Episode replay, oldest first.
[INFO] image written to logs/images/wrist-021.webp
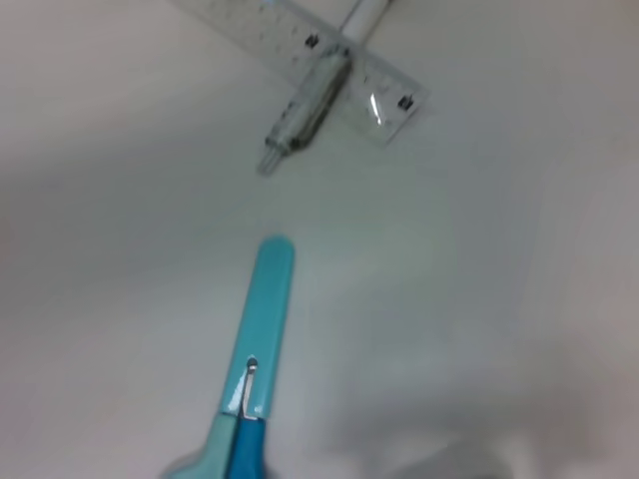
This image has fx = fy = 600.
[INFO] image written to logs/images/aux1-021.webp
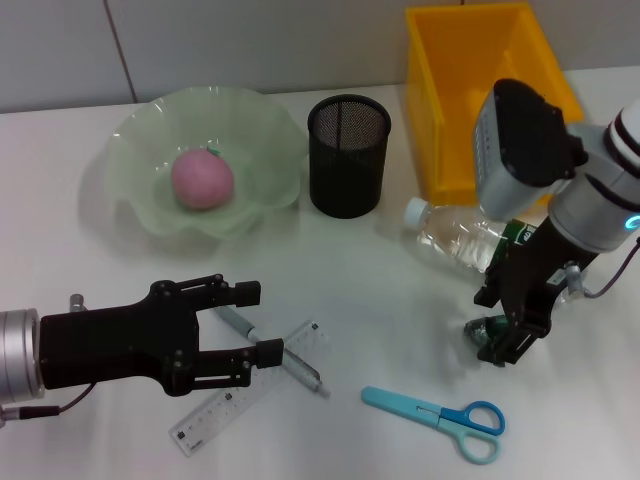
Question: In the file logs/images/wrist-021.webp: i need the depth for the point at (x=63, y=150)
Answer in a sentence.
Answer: Judging by eye, the point at (x=63, y=150) is 26 centimeters from the camera.

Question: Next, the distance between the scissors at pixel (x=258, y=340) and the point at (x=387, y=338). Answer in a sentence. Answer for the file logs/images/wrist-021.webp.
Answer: The 3D distance between the scissors at pixel (x=258, y=340) and the point at (x=387, y=338) comes to 5 centimeters.

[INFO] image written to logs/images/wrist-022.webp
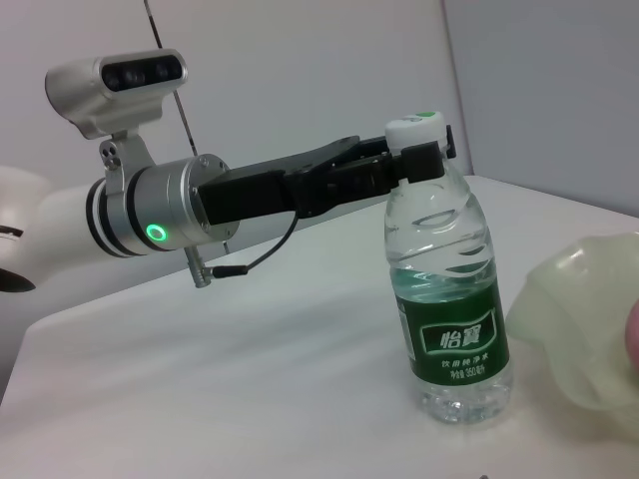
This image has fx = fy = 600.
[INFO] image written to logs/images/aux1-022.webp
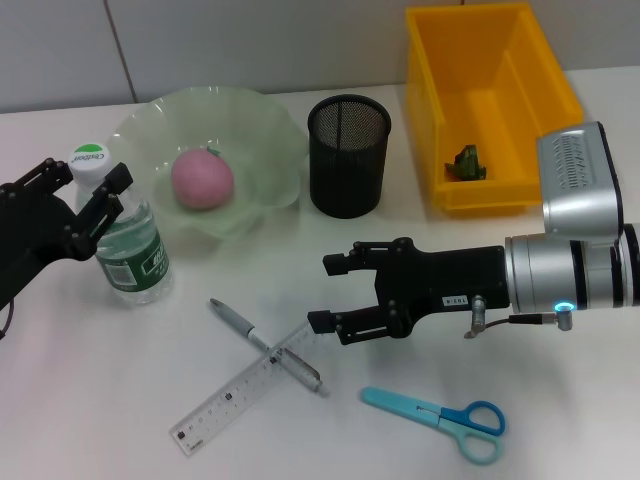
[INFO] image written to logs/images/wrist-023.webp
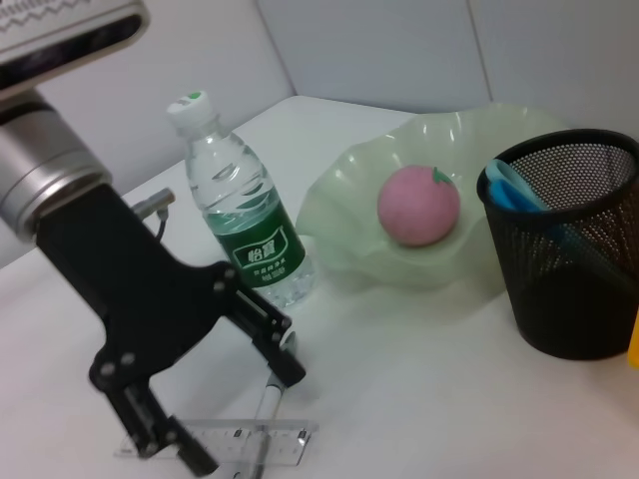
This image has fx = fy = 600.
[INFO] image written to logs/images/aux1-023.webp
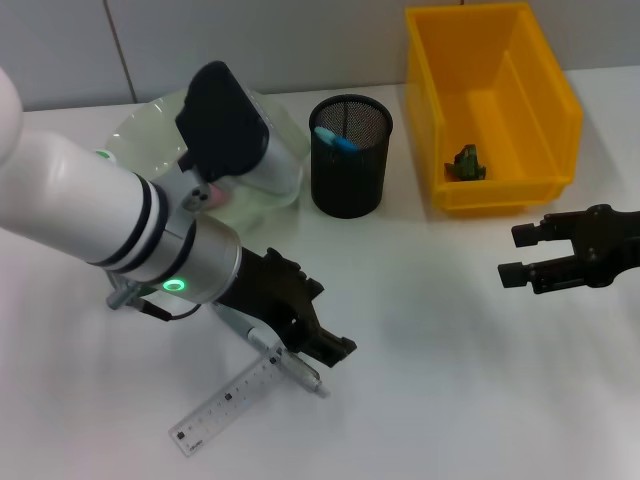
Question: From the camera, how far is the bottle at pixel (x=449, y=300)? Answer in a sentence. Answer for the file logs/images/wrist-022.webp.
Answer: Looking through the camera, the bottle at pixel (x=449, y=300) is about 32 centimeters away.

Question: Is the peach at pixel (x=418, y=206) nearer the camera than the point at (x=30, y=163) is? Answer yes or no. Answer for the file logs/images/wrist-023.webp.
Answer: No.

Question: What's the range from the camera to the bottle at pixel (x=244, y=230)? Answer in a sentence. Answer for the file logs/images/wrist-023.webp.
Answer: From where the picture was taken, the bottle at pixel (x=244, y=230) is about 44 centimeters away.

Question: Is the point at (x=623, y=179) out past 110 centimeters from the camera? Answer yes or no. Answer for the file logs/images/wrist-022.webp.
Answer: No.

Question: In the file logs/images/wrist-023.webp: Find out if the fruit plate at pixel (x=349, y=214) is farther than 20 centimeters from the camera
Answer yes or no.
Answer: Yes.

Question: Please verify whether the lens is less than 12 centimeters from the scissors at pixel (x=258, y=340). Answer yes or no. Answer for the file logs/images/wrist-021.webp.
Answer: No.

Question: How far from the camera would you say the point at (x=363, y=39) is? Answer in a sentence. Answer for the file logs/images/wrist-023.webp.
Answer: Relative to the camera, the point at (x=363, y=39) sits at a depth of 71 centimeters.

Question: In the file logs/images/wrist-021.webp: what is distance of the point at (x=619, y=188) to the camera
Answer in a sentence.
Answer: The camera is separated from the point at (x=619, y=188) by 23 centimeters.

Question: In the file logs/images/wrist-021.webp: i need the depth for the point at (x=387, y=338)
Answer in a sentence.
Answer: The distance from the camera to the point at (x=387, y=338) is 22 centimeters.

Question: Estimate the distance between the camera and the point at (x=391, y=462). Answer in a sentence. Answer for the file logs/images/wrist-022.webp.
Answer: The camera sees the point at (x=391, y=462) at a depth of 34 centimeters.

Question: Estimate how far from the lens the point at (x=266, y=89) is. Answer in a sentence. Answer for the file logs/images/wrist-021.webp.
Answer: From the lens, the point at (x=266, y=89) is about 26 centimeters away.

